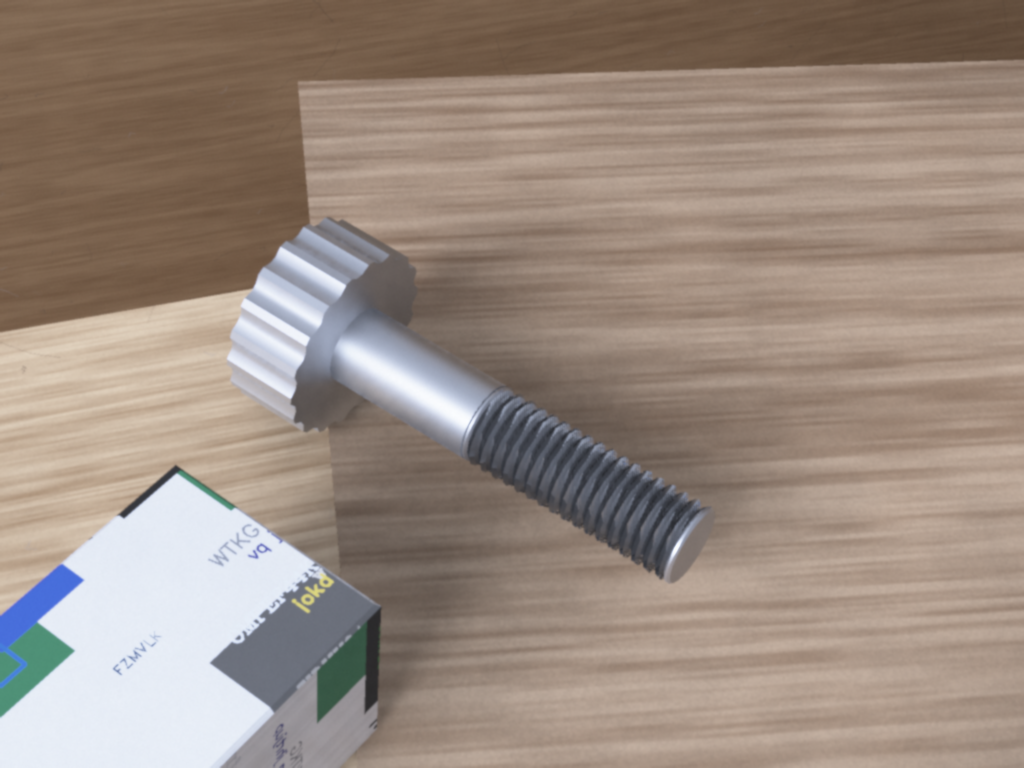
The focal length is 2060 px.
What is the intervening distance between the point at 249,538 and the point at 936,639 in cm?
13.0

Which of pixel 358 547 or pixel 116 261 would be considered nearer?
pixel 358 547

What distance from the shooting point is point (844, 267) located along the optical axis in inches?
17.29

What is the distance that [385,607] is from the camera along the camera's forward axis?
1.228ft

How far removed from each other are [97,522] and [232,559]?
0.198 feet

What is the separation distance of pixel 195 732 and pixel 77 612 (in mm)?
29

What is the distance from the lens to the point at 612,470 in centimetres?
36.6

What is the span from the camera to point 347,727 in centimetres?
34.4

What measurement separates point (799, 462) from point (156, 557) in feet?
0.44

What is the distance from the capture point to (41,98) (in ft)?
2.67

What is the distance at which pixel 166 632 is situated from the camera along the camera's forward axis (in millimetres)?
322

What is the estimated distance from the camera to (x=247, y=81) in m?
0.84

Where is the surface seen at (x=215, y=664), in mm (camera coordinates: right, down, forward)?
(-46, 43, 318)

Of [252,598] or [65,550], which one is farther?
[65,550]

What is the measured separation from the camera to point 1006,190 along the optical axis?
0.46 meters

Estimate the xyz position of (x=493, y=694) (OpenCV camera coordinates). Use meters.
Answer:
(-0.003, 0.055, 0.364)

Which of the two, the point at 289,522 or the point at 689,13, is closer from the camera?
the point at 289,522
